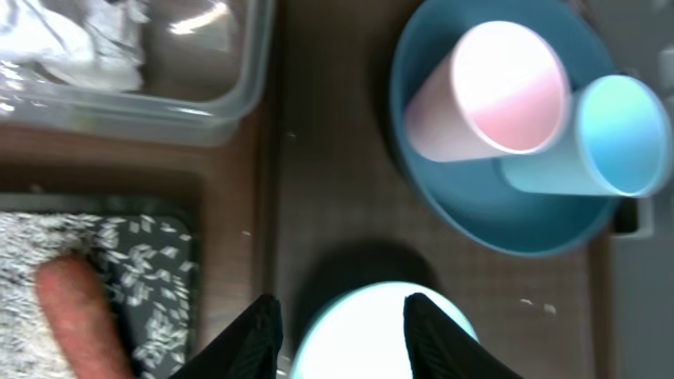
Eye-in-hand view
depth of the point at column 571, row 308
29.1 centimeters.
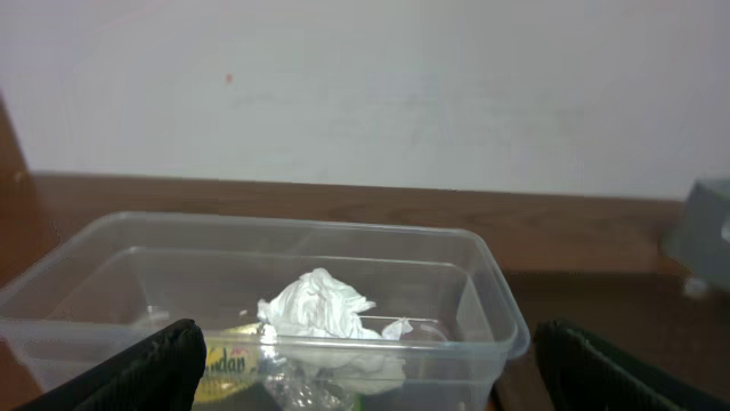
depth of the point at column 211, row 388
26.6 centimeters.
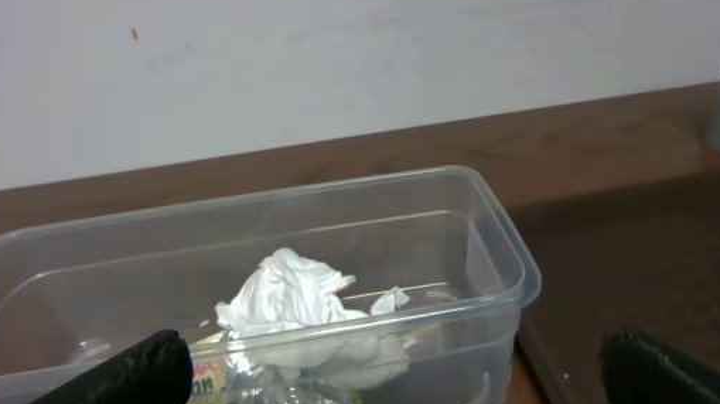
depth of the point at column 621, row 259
34.4 centimeters.
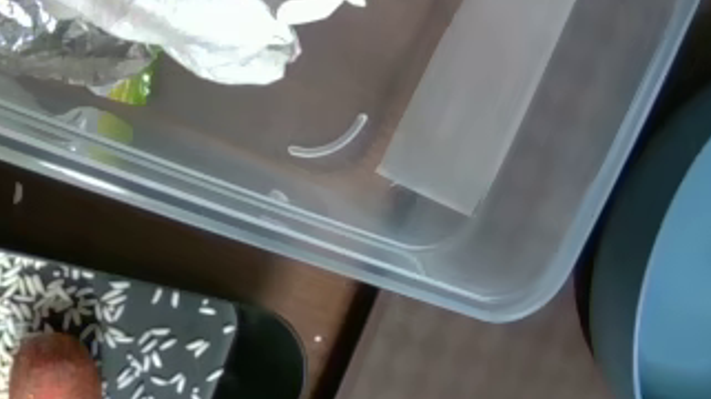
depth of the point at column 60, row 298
22.3 centimeters.
